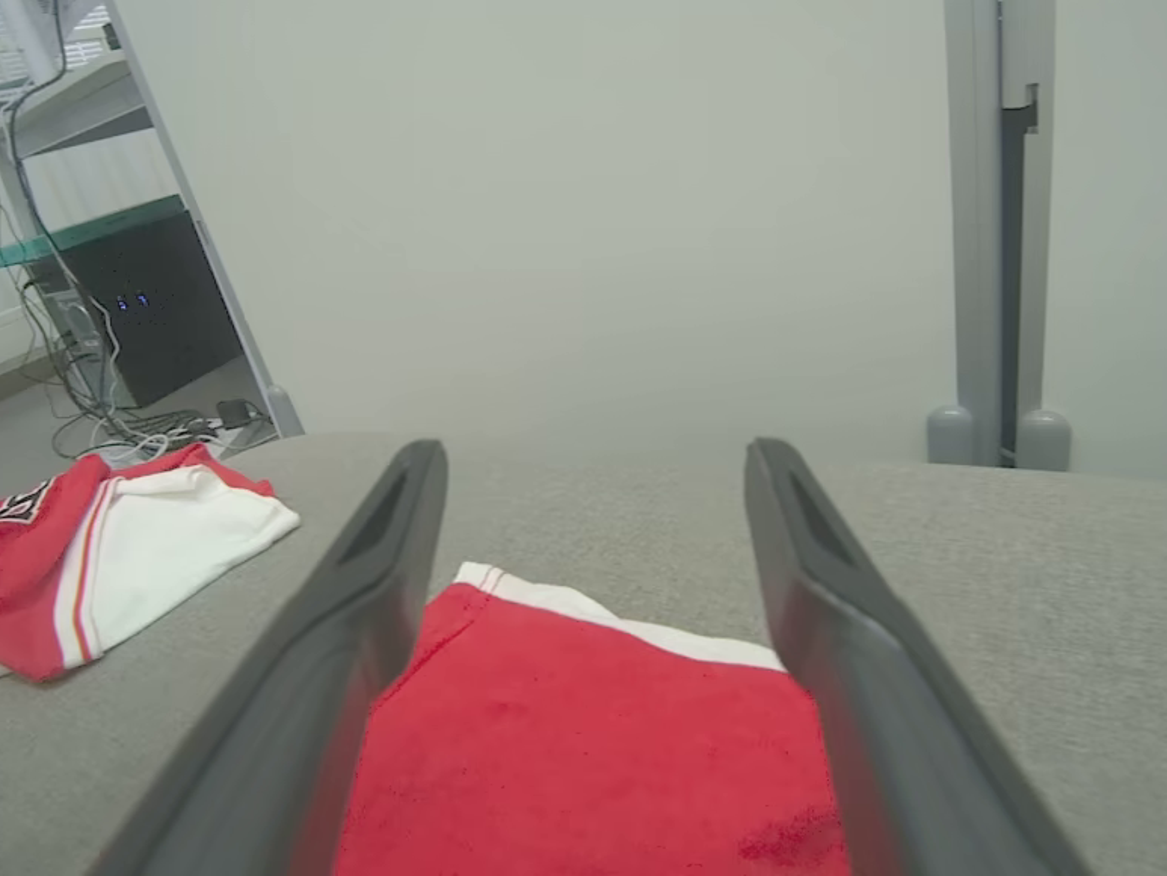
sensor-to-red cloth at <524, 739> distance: 19.6 cm
